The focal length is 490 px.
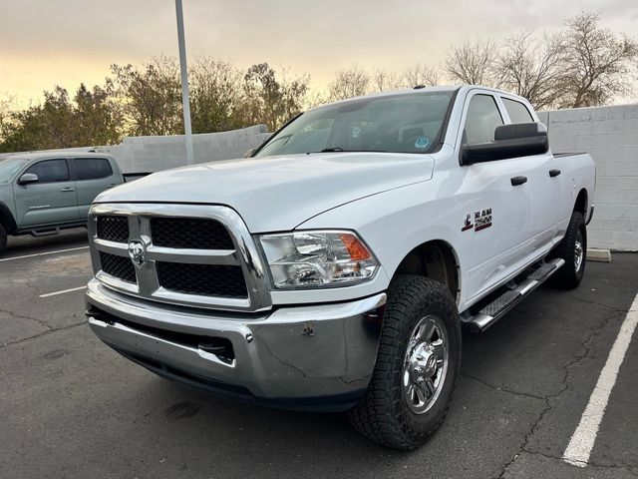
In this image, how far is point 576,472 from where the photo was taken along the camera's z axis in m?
2.36

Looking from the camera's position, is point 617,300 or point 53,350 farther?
point 617,300

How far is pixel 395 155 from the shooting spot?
9.62 ft

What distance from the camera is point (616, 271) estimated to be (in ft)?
20.5

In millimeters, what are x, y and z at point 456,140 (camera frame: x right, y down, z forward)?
(861, -623, 3098)

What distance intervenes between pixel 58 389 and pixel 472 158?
3.21 meters

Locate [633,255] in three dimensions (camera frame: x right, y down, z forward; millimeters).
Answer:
(4507, 236, 7066)

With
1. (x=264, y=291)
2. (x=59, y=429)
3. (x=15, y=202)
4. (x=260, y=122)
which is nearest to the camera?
(x=264, y=291)

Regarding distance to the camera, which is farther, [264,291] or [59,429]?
[59,429]

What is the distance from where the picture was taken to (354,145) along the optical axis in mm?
3391

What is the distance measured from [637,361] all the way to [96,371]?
158 inches

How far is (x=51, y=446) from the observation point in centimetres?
276

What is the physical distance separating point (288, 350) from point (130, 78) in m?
23.6

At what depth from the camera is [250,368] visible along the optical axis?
2.04m

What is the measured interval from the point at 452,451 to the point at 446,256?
3.47ft

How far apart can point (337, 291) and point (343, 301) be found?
0.17 feet

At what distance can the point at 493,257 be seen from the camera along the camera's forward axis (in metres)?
3.30

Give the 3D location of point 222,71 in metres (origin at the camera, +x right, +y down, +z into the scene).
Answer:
(-4.06, -7.09, 20.81)

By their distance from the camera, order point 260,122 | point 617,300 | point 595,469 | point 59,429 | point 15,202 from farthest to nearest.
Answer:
point 260,122, point 15,202, point 617,300, point 59,429, point 595,469

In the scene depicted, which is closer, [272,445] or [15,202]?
[272,445]

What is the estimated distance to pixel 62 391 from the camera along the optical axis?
135 inches

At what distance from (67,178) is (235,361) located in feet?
29.8

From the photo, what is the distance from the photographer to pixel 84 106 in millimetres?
26188
